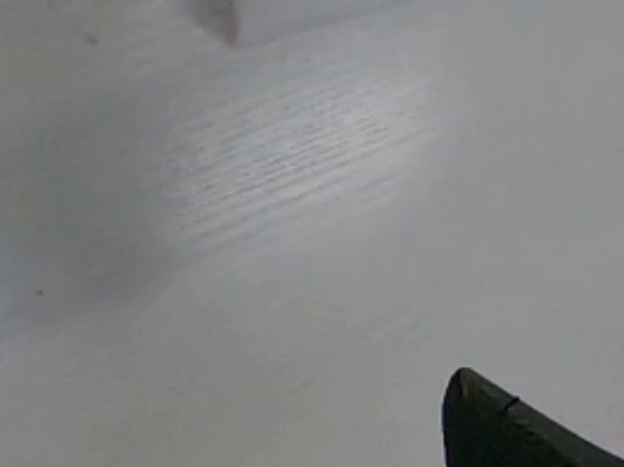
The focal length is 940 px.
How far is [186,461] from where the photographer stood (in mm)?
277

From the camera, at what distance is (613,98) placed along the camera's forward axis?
322mm

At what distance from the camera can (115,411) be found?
0.841 feet

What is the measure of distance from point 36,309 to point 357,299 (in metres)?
0.102

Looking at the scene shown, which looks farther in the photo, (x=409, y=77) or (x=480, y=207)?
(x=480, y=207)

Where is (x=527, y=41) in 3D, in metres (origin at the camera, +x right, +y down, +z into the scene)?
(0.064, -0.057, 0.292)

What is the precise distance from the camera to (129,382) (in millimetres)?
255

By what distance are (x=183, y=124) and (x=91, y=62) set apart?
3.0 centimetres

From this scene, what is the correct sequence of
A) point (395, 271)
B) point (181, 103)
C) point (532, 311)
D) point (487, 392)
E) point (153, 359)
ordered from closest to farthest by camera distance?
point (487, 392) → point (181, 103) → point (153, 359) → point (395, 271) → point (532, 311)

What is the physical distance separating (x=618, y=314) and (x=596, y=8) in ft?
0.402

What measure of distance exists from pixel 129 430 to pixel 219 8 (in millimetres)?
119

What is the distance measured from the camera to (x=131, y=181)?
23.5 cm

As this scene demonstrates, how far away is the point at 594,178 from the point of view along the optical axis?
0.331m

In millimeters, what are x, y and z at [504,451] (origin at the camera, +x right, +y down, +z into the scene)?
(24, 27, 119)

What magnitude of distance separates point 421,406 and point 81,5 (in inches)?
7.22

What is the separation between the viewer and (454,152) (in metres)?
0.291

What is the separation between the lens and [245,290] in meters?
0.267

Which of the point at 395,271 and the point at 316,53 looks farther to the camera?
the point at 395,271

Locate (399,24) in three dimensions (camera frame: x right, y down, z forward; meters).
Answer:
(0.023, -0.057, 0.263)

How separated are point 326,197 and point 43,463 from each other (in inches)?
4.30

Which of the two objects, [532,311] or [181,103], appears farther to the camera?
[532,311]

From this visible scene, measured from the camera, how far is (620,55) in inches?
12.43

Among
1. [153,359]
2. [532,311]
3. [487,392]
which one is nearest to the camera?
[487,392]
